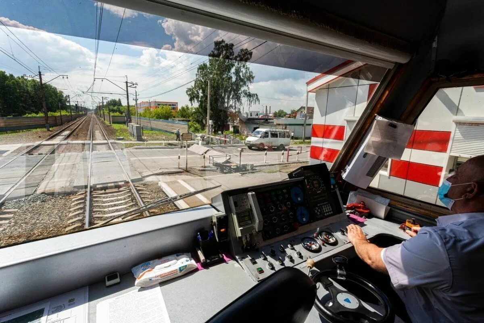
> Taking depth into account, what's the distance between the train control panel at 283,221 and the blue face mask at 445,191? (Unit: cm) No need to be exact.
68
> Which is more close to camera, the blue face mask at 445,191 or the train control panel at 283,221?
blue face mask
